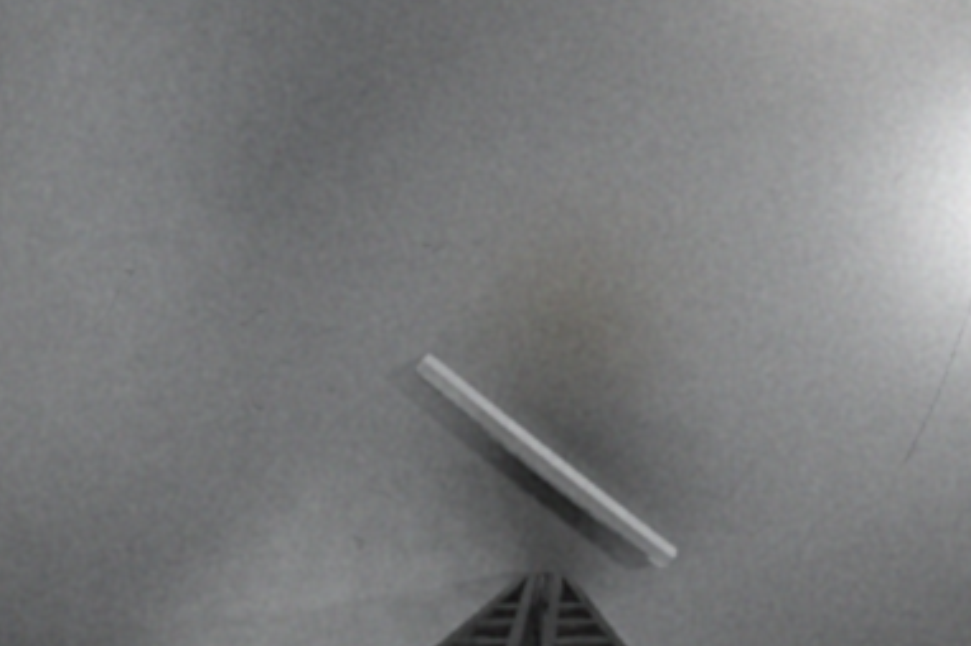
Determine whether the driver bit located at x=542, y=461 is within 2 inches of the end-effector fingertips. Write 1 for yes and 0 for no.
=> 1
